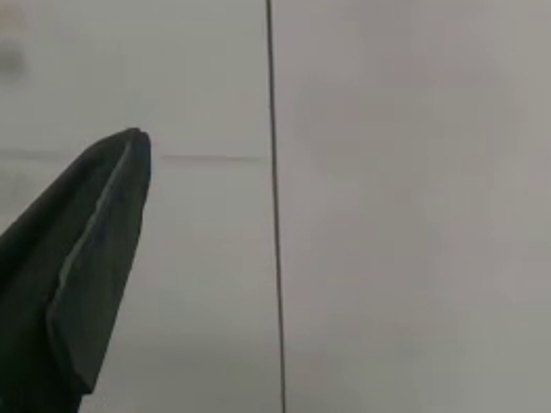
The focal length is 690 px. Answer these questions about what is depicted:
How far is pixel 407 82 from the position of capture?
15.97 inches

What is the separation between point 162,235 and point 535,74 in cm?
28.1

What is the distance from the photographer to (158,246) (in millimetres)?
520

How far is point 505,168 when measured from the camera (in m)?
0.458

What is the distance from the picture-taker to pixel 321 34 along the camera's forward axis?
1.256 ft

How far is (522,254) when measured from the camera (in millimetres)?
525

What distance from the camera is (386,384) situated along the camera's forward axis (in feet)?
2.170

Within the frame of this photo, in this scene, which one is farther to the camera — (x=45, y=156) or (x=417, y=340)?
(x=417, y=340)

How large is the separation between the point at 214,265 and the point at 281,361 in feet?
0.485

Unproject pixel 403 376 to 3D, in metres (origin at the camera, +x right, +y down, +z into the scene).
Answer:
(0.122, 0.160, 0.649)

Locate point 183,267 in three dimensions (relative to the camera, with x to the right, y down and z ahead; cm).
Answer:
(-6.8, 4.5, 53.6)

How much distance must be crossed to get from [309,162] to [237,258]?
0.365 feet

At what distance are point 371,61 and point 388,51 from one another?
0.040 feet

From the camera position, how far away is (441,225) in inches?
19.72

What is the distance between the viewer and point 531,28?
37.5 centimetres

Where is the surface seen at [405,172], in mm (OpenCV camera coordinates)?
(89, -23, 462)

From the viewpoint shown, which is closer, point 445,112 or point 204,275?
point 445,112

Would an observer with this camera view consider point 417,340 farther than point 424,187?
Yes

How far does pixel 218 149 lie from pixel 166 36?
0.088m

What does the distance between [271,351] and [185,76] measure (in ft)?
0.976

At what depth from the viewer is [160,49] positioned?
39.5 centimetres
